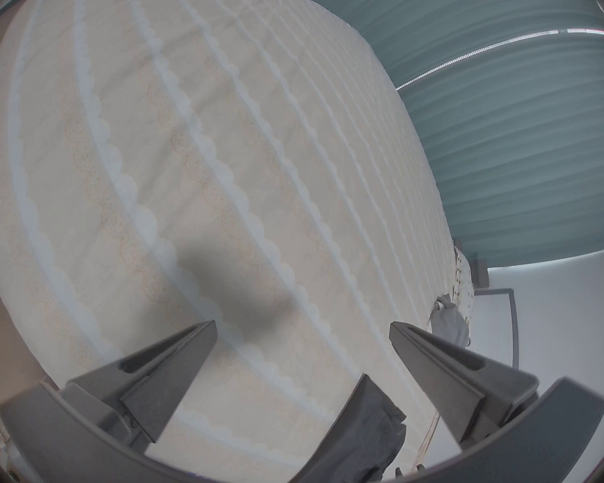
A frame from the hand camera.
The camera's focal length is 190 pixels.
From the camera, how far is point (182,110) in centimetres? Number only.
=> 13
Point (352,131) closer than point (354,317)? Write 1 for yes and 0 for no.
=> 0
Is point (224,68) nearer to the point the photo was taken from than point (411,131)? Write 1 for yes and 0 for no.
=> 1
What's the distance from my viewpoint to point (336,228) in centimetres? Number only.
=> 25
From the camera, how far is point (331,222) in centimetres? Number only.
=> 24
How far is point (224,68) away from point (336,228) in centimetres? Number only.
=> 24
